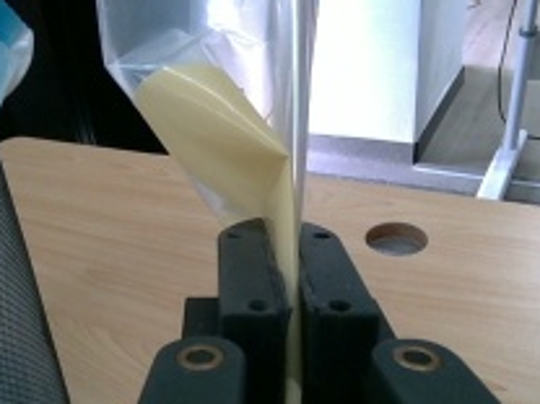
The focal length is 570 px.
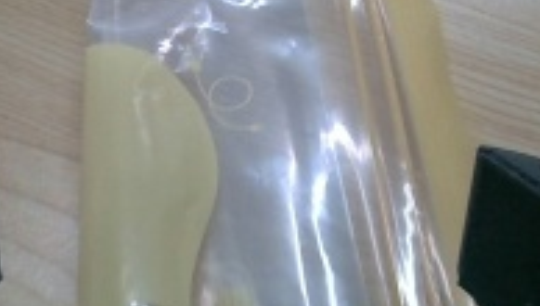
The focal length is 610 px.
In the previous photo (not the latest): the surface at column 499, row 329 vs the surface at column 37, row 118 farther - The surface at column 37, row 118
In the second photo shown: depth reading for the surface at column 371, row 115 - 0.154 meters
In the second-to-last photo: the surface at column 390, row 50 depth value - 1.750 meters
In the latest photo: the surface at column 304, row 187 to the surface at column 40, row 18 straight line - 0.089 meters
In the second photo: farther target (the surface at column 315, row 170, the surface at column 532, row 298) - The surface at column 315, row 170
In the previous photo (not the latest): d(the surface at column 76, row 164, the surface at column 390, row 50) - 1.297 meters
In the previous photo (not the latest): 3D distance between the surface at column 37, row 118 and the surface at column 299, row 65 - 1.657 meters
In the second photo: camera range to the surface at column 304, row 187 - 0.142 meters
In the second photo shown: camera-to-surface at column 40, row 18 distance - 0.164 meters
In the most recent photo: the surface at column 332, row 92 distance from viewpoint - 0.156 meters
